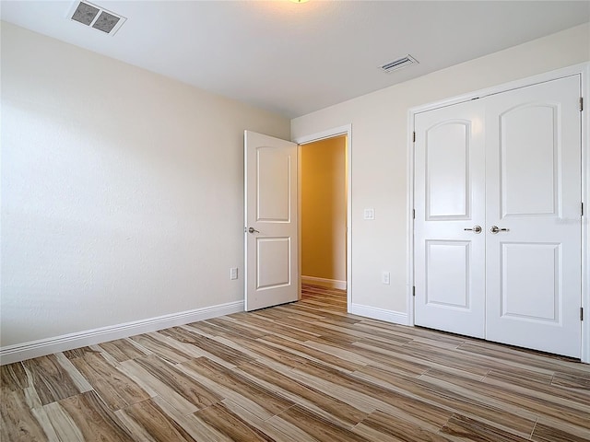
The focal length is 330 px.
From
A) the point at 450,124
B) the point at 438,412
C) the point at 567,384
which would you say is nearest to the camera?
the point at 438,412

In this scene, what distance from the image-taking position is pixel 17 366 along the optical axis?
2.22 meters

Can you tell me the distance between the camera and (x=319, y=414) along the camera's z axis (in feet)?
5.32

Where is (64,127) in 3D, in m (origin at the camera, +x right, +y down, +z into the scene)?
(-1.79, -0.73, 2.53)

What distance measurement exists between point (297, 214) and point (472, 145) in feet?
7.11

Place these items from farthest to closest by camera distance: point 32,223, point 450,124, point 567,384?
point 450,124
point 32,223
point 567,384

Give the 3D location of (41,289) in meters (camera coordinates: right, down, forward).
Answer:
(-1.87, 0.51, 2.40)

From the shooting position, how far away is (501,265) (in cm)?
265

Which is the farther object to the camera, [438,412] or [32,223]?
[32,223]

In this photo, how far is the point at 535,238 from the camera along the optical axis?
2492 mm

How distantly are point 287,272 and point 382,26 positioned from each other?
2.81 m

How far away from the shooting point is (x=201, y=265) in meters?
3.38

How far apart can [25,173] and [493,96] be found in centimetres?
368

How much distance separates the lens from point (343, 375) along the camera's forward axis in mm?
2062

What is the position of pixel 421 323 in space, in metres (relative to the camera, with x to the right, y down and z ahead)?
(1.20, 0.98, 3.09)

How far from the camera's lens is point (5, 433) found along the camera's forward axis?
1.47 meters

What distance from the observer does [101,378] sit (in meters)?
2.02

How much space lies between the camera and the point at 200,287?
3373 millimetres

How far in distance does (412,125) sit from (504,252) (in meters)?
1.42

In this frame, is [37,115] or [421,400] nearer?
[421,400]

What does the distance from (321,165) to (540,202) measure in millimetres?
3518

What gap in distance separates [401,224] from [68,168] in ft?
9.65

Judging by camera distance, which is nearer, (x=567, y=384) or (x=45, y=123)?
(x=567, y=384)
